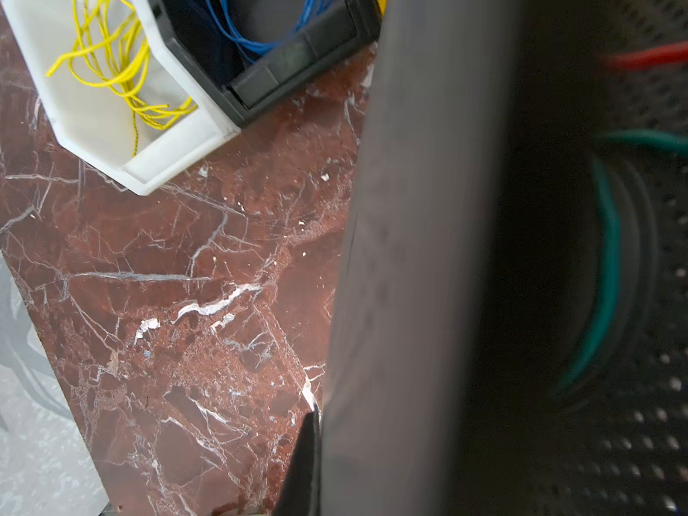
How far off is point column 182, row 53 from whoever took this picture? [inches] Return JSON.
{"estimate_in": 6.9}
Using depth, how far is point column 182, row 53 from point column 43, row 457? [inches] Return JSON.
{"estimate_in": 22.7}
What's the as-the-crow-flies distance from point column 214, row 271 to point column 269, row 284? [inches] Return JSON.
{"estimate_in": 2.5}
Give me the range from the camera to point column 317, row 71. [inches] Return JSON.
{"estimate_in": 7.8}
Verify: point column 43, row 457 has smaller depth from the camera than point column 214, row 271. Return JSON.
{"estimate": false}
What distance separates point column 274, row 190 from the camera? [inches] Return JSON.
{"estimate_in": 9.9}
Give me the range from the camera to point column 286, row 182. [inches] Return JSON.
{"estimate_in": 9.8}
